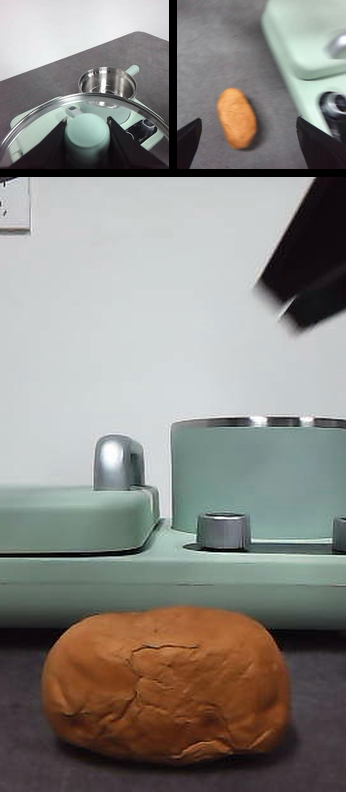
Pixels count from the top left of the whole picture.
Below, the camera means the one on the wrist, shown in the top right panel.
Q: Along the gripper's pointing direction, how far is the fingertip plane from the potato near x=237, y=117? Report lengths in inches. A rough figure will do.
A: Something like 4 in.
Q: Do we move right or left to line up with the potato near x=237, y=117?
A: Going by the photo, left.
